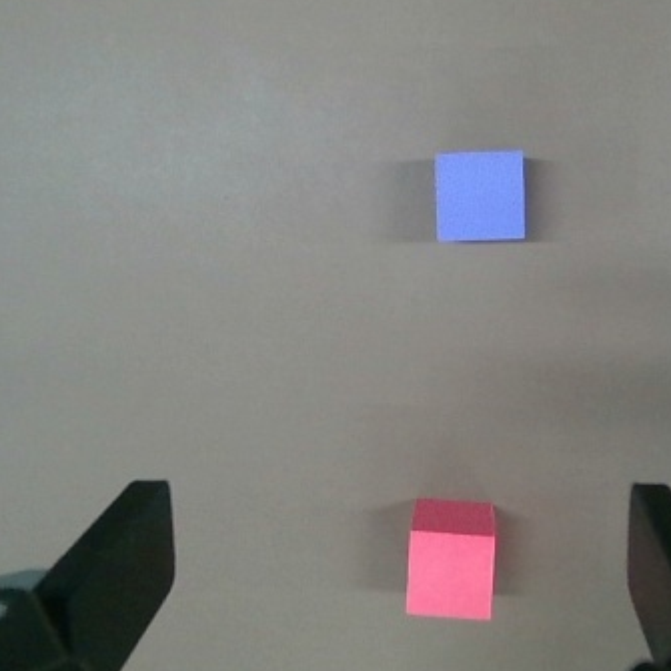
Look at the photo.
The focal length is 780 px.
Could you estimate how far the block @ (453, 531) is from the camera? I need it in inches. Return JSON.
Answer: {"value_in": 21.8}
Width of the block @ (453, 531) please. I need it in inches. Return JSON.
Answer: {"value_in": 2.3}
